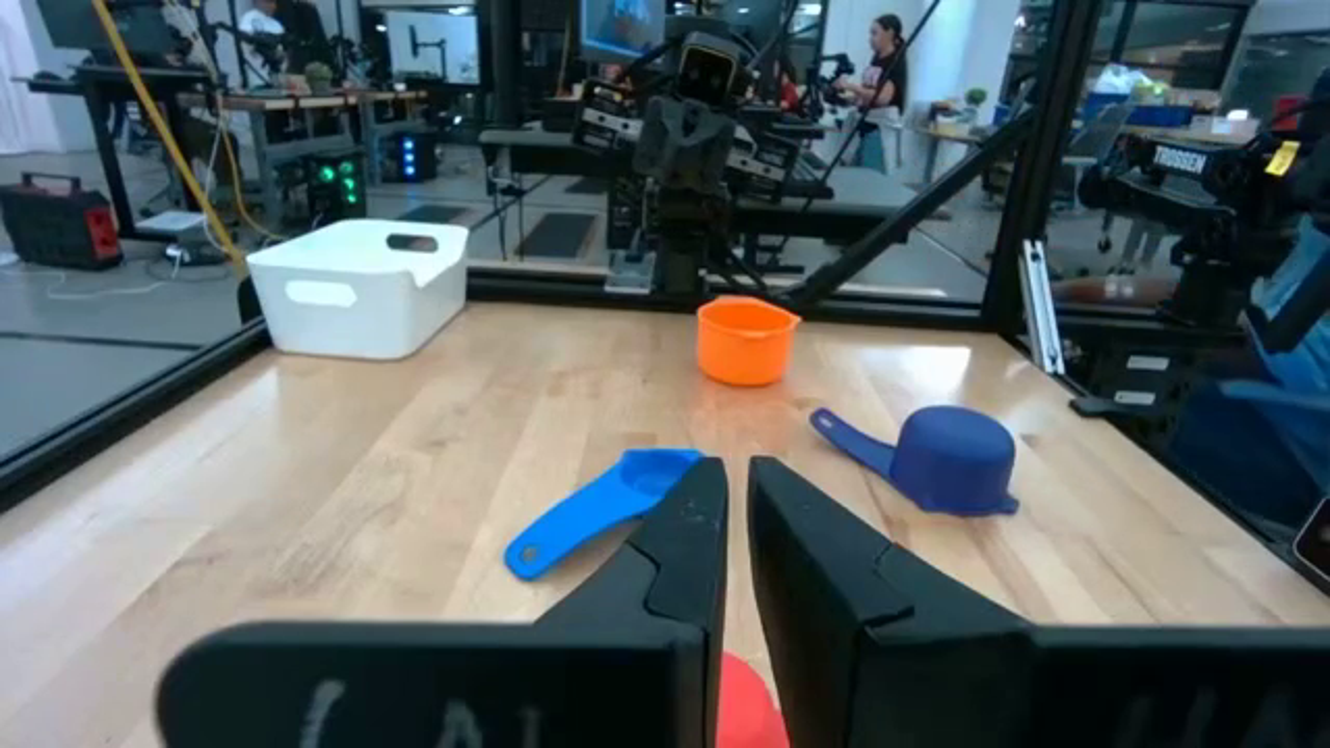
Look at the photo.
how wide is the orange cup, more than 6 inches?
No.

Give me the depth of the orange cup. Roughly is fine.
Approx. 22 inches.

